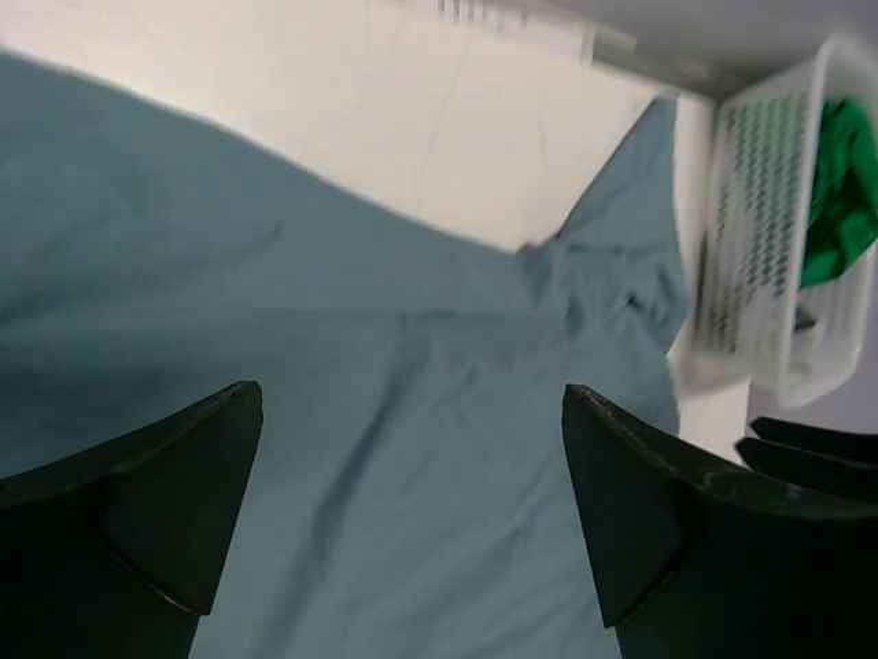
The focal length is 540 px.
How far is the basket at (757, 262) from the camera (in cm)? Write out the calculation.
True span ≈ 30.4 cm
Edge pixels: (773, 393), (811, 57)
Span in the image = √((811 − 773)² + (393 − 57)²) = 338 px
Depth = focal length × true span ÷ span in the image = 540 × 30.4 ÷ 338 = 48.6 cm
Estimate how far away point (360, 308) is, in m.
0.325
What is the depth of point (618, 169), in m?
0.467
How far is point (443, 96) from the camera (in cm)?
34.4
